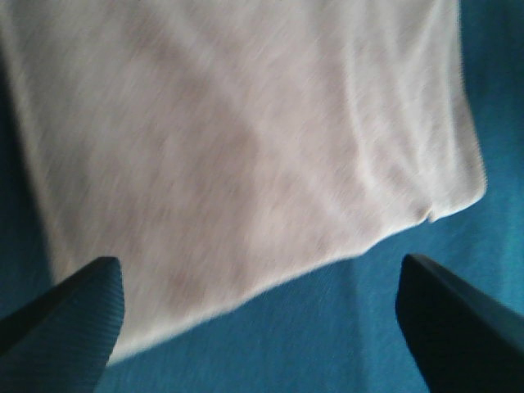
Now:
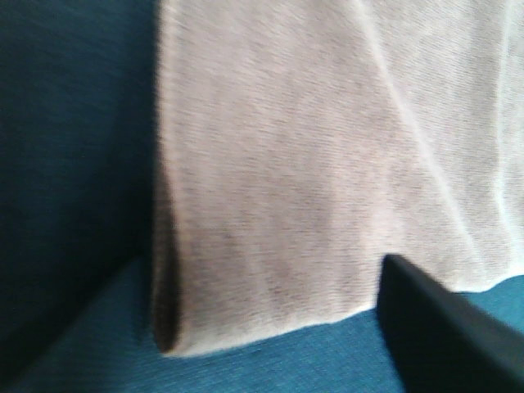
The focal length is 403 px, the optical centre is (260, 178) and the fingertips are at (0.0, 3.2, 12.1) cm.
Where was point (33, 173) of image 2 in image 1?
out of view
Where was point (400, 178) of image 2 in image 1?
[272, 181]
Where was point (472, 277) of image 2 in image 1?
[348, 245]
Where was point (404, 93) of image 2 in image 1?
[261, 111]
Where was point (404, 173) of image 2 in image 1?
[274, 176]
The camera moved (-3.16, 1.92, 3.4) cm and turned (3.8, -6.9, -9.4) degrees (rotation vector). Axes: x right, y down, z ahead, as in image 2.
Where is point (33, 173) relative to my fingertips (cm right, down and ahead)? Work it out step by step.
Match in image 1: out of view, so can't triangulate
Depth by eye ≈ 10.4 cm
Right of the camera = (x - centre x) * depth / focal length = (33 - 260) * 10.4 / 403 = -5.9 cm
Down from the camera = (y - centre y) * depth / focal length = (173 - 178) * 10.4 / 403 = -0.1 cm
Offset = (right, down, depth) - fingertips = (-5.9, -0.1, 10.4) - (0.0, 3.2, 12.1) = (-5.9, -3.3, -1.7) cm
Is that point where the fingertips would close? no
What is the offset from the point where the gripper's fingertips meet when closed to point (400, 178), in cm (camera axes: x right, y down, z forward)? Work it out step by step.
Match in image 1: (272, 181)
Lens distortion: small
Without the rotation = (272, 181) rotated by (-3.8, 6.9, 9.4) degrees = (318, 214)
Shift in x = 318 - 400 = -82 px
Pixels from centre = 318 - 260 = 58 px
Depth = (focal length * move right - pixels from centre * move ahead) / shift = (403 * (-3.16) - 58 * 3.4) / (-82) = (-1273.48 - 197.2) / (-82) = -1470.68 / (-82) = 17.9 cm
Right of the camera = (x - centre x) * depth / focal length = (400 - 260) * 17.9 / 403 = 6.2 cm
Down from the camera = (y - centre y) * depth / focal length = (178 - 178) * 17.9 / 403 = 0.0 cm
Offset = (right, down, depth) - fingertips = (6.2, 0.0, 17.9) - (0.0, 3.2, 12.1) = (6.2, -3.2, 5.8) cm
Is that point where the fingertips would close? no
